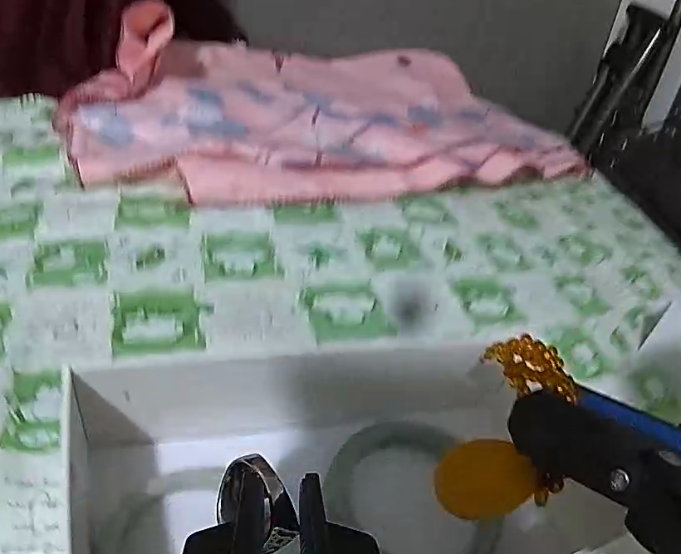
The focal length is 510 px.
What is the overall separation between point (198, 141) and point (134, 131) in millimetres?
57

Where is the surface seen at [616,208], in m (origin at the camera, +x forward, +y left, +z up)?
(0.511, -0.308, 0.086)

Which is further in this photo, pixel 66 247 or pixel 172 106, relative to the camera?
pixel 172 106

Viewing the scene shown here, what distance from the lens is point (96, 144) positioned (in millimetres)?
320

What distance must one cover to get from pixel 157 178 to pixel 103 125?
0.093 m

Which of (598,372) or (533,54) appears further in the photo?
(533,54)

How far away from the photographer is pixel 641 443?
101mm

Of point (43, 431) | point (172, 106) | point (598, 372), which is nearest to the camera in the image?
point (43, 431)

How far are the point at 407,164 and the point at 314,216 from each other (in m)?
0.108

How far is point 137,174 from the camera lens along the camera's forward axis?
0.305 meters

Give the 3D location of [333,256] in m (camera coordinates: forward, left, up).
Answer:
(0.296, 0.004, 0.012)

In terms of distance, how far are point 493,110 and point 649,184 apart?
245 millimetres

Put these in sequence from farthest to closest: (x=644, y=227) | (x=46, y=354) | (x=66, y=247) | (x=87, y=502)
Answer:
(x=644, y=227) > (x=66, y=247) > (x=46, y=354) > (x=87, y=502)

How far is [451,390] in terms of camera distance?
0.694 ft

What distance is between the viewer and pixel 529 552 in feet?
0.565

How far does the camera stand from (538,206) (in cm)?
44.2

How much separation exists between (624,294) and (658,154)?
16.14 inches

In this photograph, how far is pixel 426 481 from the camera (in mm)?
186

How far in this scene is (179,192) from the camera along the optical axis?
311mm

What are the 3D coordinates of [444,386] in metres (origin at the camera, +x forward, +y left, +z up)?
(0.208, -0.044, -0.045)

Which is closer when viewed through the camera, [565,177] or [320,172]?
[320,172]

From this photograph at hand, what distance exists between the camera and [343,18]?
0.670m

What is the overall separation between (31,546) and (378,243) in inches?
9.91
